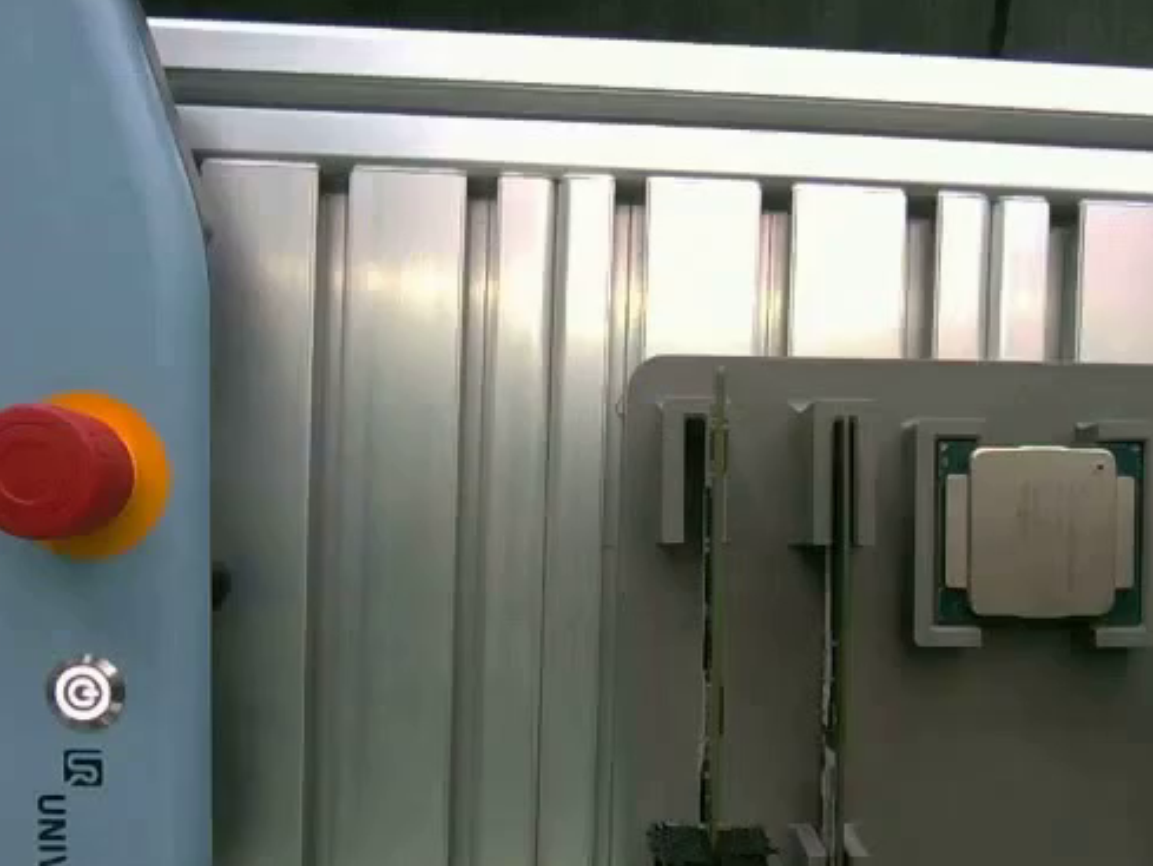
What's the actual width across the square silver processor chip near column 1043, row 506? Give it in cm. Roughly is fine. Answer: To fit around the square silver processor chip near column 1043, row 506, the fingers should spread 4 cm.
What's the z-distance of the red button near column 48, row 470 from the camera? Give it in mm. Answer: The estimated depth of the red button near column 48, row 470 from the camera is 190 mm.
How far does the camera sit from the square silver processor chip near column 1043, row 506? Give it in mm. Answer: In camera coordinates, the square silver processor chip near column 1043, row 506 has a depth of 233 mm.
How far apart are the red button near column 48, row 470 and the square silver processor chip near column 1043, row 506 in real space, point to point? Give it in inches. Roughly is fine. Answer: The Euclidean distance from the red button near column 48, row 470 to the square silver processor chip near column 1043, row 506 measures 9 in.
